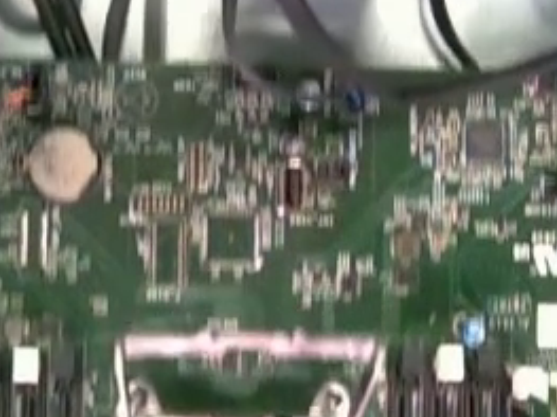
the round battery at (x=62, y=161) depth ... 23.5 centimetres
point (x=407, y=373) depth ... 23.9 centimetres
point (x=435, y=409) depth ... 25.2 centimetres
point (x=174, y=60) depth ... 25.8 centimetres
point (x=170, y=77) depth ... 24.4 centimetres
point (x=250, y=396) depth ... 25.0 centimetres
